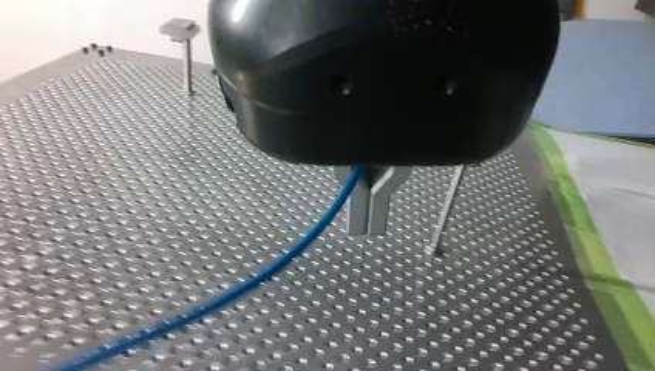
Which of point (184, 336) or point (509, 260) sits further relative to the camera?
point (509, 260)

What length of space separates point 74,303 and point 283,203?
0.746ft

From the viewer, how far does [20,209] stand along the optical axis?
453mm

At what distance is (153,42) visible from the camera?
1224mm

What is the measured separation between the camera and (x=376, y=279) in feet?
1.429

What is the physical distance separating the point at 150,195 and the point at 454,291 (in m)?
0.326

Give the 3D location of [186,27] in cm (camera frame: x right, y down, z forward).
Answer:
(-20.5, -24.2, 65.9)

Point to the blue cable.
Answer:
(257, 280)

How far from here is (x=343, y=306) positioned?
0.399m

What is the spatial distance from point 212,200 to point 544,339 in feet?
1.145

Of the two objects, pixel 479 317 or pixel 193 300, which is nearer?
pixel 193 300

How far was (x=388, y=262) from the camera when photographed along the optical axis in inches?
18.05

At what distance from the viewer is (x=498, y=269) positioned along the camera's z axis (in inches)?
18.60

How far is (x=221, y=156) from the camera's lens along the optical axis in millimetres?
594

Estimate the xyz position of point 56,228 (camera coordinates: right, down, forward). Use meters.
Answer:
(-0.256, 0.026, 0.437)

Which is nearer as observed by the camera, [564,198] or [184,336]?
[184,336]

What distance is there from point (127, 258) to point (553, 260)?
0.424 m

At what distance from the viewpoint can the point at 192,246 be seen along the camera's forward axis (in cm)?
43.9
